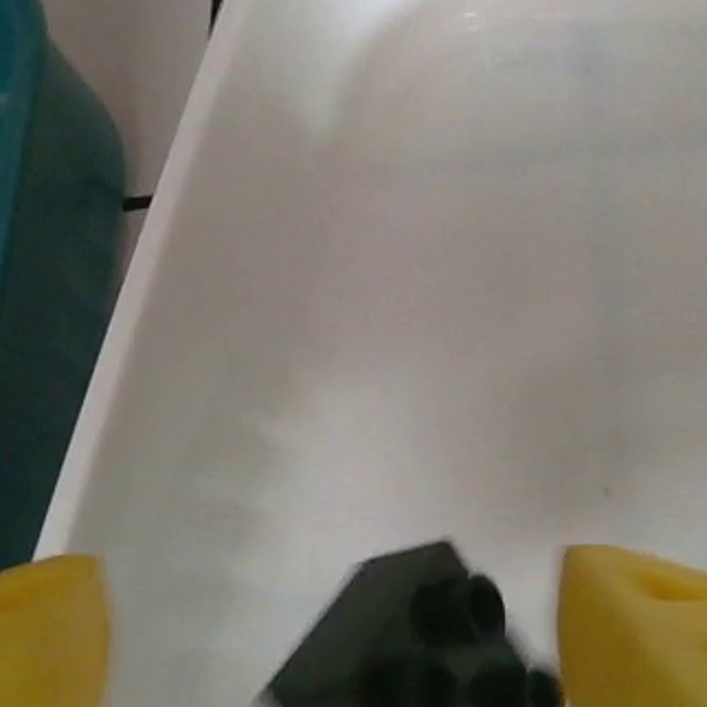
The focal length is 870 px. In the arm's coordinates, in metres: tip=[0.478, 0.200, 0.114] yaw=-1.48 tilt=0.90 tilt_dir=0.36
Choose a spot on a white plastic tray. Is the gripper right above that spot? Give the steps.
White plastic tray: at (661, 181)
Spot straight below the gripper: (428, 608)
Offset right in the picture ≈ 0.050 m
Offset up in the picture ≈ 0.088 m
Picture right, in the arm's axes = (cos(yaw), sin(yaw)) = (cos(-1.48), sin(-1.48)) = (0.091, -0.996)
Picture up, in the arm's axes = (-sin(yaw), cos(yaw)) = (0.996, 0.091)
Move = offset right × picture right + offset up × picture up = 0.050 × (0.091, -0.996) + 0.088 × (0.996, 0.091) = (0.092, -0.042) m
Target = tip + move = (0.478, 0.200) + (0.092, -0.042) = (0.570, 0.158) m
Length of the move = √(0.092² + (-0.042)²) = 0.101 m
Lined up (within 0.02 m)? 0.101 ≥ 0.02, so no
